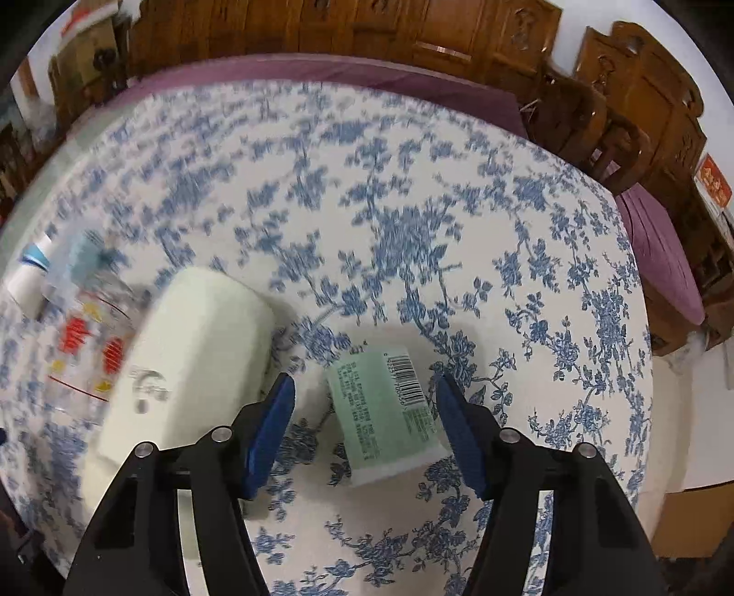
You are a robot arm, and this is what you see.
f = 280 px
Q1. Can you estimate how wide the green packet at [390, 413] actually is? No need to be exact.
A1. ~4 centimeters

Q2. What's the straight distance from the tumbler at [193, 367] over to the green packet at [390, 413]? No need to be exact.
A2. ~9 centimeters

